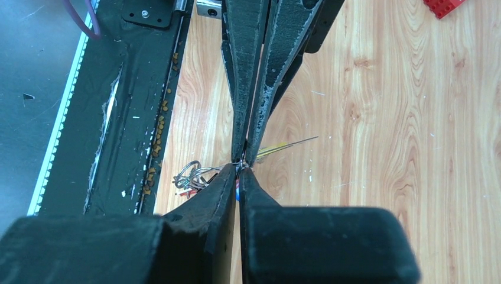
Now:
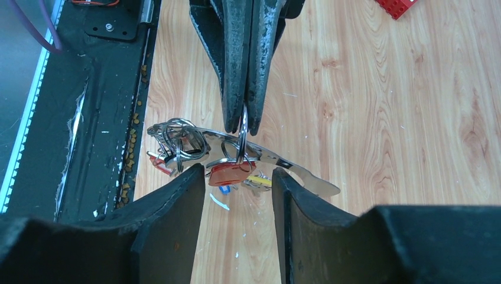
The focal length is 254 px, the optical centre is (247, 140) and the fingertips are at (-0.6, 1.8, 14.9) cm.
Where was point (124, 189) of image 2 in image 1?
[150, 173]
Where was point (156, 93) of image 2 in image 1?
[186, 83]
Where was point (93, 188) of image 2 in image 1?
[122, 170]
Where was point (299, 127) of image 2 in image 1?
[324, 127]
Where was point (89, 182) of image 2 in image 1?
[119, 164]
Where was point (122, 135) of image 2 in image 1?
[151, 122]
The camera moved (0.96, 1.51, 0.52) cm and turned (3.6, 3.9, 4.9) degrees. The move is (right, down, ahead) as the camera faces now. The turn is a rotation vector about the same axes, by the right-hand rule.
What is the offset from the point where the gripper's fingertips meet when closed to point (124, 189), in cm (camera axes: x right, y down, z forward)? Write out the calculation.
In image 1: (150, 173)
Lens distortion: small
Without the rotation = (150, 173) rotated by (-3.6, -3.9, -4.9) degrees = (132, 200)
Disparity in y = 200 - 189 = 11 px
Pixels from centre = 200 - 140 = 60 px
Depth = (focal length * move down - pixels from centre * move ahead) / disparity = (254 * 1.51 - 60 * 0.52) / 11 = (383.54 - 31.2) / 11 = 352.34 / 11 = 32.0 cm
Right of the camera: about -15.7 cm
Down from the camera: about 6.2 cm
Offset = (right, down, depth) - fingertips = (-15.7, 6.2, 32.0) - (-0.6, 1.8, 14.9) = (-15.1, 4.4, 17.1) cm
Between the fingers? no
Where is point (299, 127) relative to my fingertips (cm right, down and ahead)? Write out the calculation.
In image 1: (324, 127)
Lens distortion: small
Without the rotation = (324, 127) rotated by (-3.6, -3.9, -4.9) degrees = (305, 137)
Disparity in y = 137 - 127 = 10 px
Pixels from centre = 137 - 140 = -3 px
Depth = (focal length * move down - pixels from centre * move ahead) / disparity = (254 * 1.51 - (-3) * 0.52) / 10 = (383.54 - (-1.56)) / 10 = 385.1 / 10 = 38.5 cm
Right of the camera = (x - centre x) * depth / focal length = (299 - 247) * 38.5 / 254 = 7.9 cm
Down from the camera = (y - centre y) * depth / focal length = (127 - 140) * 38.5 / 254 = -2.0 cm
Offset = (right, down, depth) - fingertips = (7.9, -2.0, 38.5) - (-0.6, 1.8, 14.9) = (8.5, -3.8, 23.6) cm
Between the fingers? no
